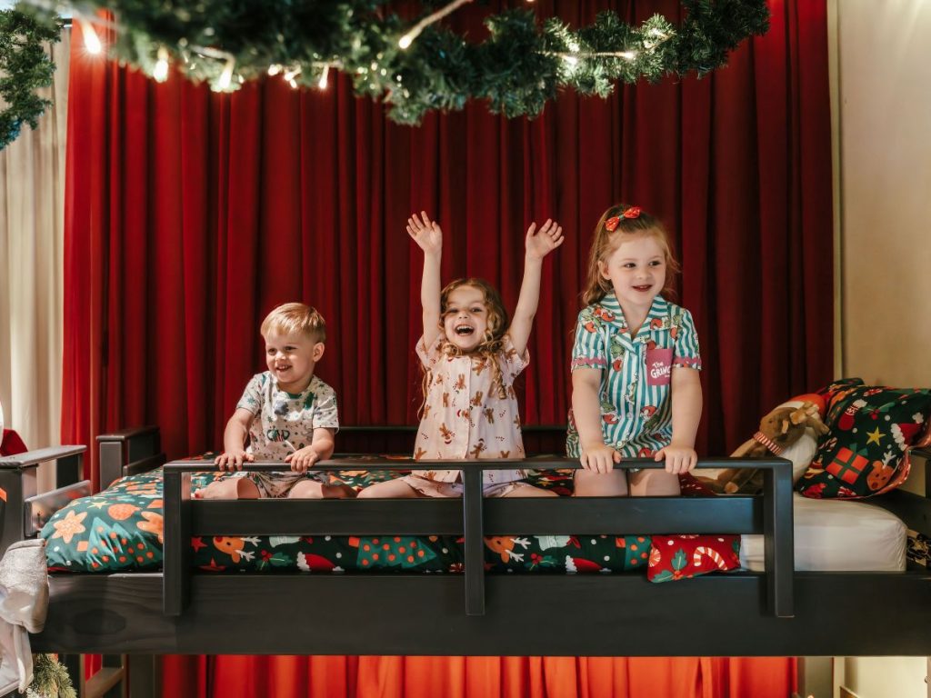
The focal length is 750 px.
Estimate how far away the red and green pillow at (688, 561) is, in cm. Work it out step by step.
Opposite edges: (648, 560), (739, 557)
Actual size ≈ 21.7 cm
Size in pixels = sqrt((739 - 648)^2 + (560 - 557)^2) = 91 px
Distance = focal length * actual size / size in pixels = 750 * 21.7 / 91 = 178.8 cm
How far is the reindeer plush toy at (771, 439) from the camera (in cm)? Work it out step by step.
Opposite edges: (706, 485), (819, 397)
Actual size ≈ 42.4 cm
Size in pixels = sqrt((819 - 706)^2 + (485 - 397)^2) = 143 px
Distance = focal length * actual size / size in pixels = 750 * 42.4 / 143 = 222.4 cm
